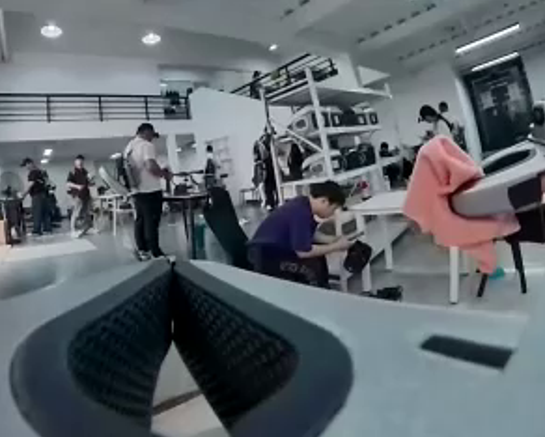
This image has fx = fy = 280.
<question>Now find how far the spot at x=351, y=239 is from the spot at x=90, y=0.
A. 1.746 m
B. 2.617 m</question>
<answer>B</answer>
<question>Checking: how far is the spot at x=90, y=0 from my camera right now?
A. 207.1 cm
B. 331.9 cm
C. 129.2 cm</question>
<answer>C</answer>
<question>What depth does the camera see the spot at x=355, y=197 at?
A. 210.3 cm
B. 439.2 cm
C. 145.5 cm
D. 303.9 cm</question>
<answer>D</answer>
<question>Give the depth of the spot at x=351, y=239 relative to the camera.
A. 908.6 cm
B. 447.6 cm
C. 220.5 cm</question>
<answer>C</answer>
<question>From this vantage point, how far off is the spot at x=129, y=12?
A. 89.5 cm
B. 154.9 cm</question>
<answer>B</answer>
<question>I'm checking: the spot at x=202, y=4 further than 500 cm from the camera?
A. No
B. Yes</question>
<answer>A</answer>
